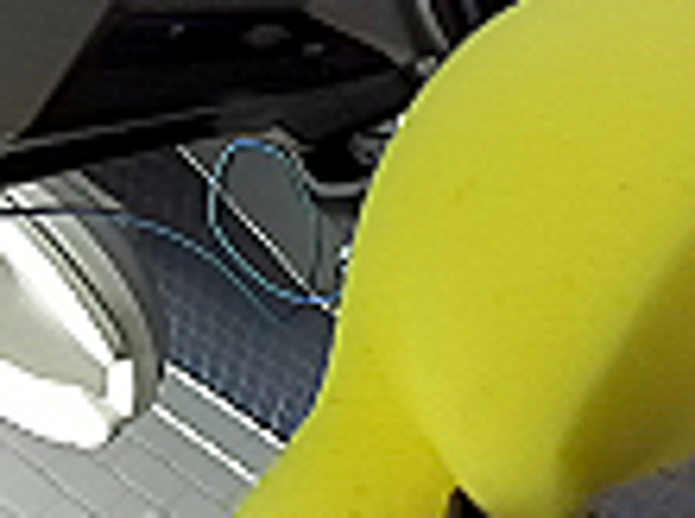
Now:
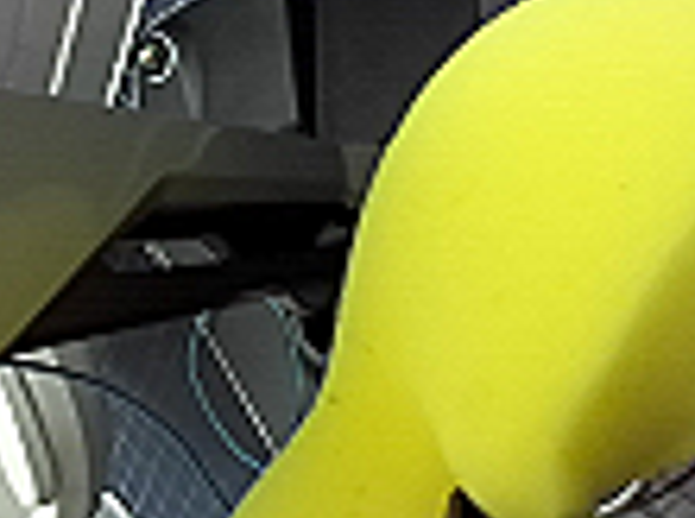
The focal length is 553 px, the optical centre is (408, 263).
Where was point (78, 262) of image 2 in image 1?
[68, 45]
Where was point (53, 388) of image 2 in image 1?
[95, 259]
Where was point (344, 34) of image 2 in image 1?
out of view
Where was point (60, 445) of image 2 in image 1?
[115, 306]
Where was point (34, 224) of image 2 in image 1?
[20, 6]
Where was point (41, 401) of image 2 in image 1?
[87, 271]
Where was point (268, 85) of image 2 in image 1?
out of view
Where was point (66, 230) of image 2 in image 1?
[49, 14]
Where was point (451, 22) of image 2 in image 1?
out of view
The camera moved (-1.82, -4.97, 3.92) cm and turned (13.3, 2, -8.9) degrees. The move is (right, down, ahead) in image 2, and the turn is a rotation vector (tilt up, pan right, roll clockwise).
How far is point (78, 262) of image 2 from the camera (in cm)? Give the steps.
Same point in image 1: (68, 45)
Lens distortion: small
Corrected for the turn = (68, 45) rotated by (-13.3, -2, 8.9) degrees = (93, 132)
Parallax in y = 132 - 262 = -130 px
Pixels from centre = 132 - 263 = -131 px
Depth = (focal length * move down - pixels from centre * move ahead) / parallax = (553 * (-4.97) - (-131) * 3.92) / (-130) = (-2748.41 - (-513.52)) / (-130) = -2234.89 / (-130) = 17.2 cm
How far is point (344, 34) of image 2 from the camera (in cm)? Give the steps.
Same point in image 1: out of view, so can't triangulate
Depth by eye ~ 55.6 cm
